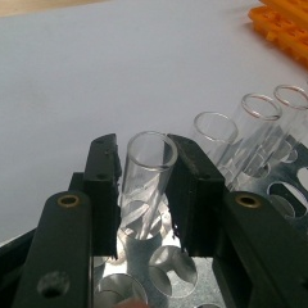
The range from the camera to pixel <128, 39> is 32.8 centimetres.
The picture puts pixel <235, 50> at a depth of 36.4 centimetres.
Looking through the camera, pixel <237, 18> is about 41.8 centimetres away.
